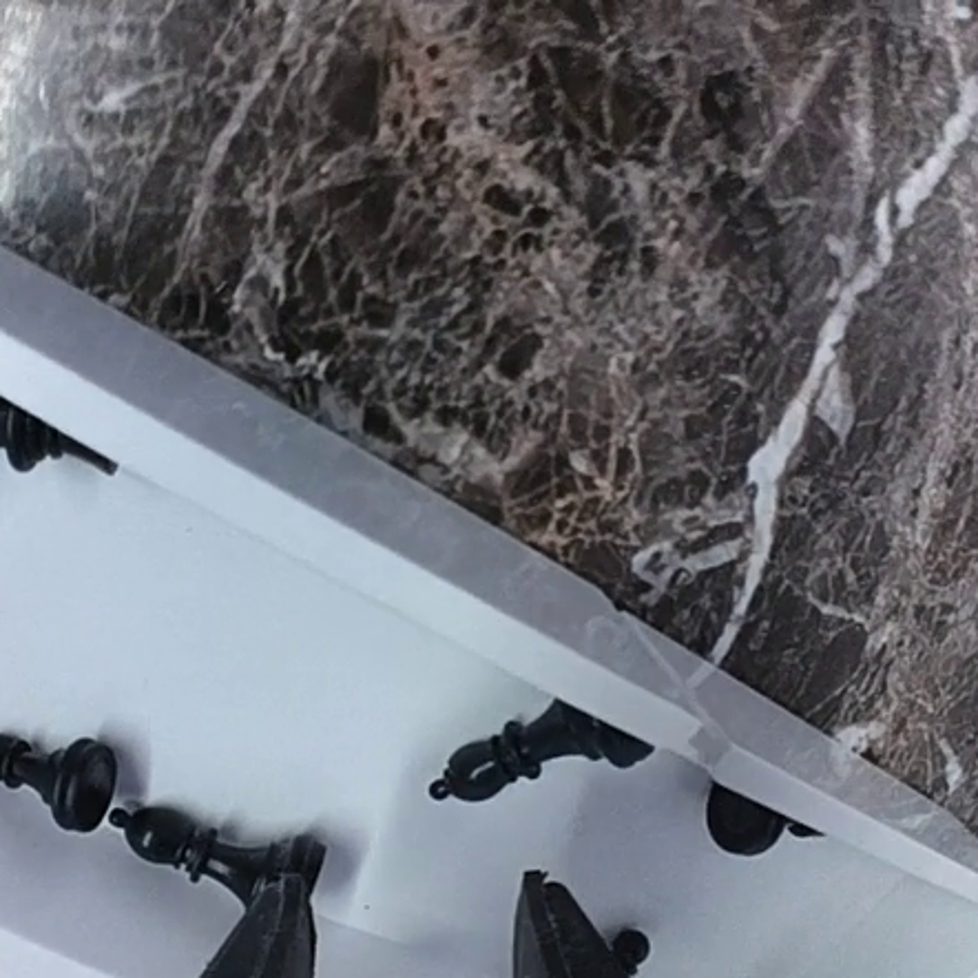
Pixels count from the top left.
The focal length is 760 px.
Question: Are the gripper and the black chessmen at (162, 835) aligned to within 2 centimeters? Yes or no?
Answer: No

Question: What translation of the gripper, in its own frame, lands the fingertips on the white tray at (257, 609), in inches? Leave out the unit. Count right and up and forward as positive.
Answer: [-0.9, 1.1, 1.3]

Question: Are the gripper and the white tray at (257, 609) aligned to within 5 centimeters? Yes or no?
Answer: Yes

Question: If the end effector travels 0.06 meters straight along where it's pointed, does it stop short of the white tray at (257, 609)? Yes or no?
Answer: No

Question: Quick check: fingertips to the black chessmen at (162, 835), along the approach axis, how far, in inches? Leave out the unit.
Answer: 0.8

